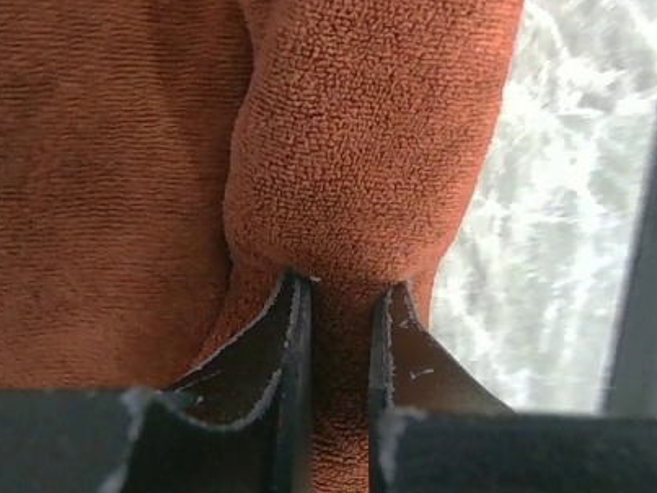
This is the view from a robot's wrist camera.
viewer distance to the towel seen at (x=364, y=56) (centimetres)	11.0
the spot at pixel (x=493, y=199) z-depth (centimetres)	21.6
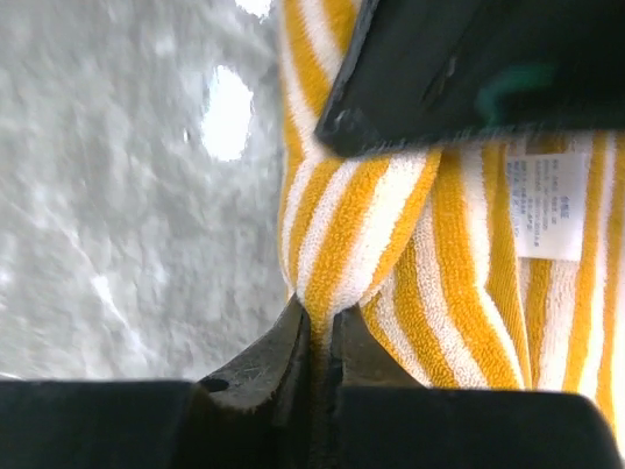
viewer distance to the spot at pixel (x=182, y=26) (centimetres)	17.7
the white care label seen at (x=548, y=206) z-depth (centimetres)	16.8
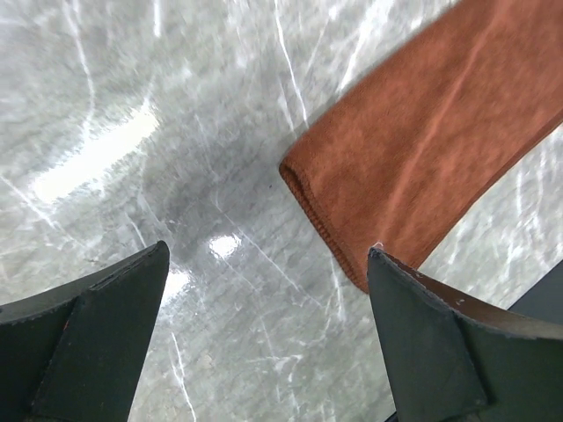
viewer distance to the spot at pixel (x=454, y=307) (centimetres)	8.4
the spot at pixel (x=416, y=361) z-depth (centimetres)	9.4
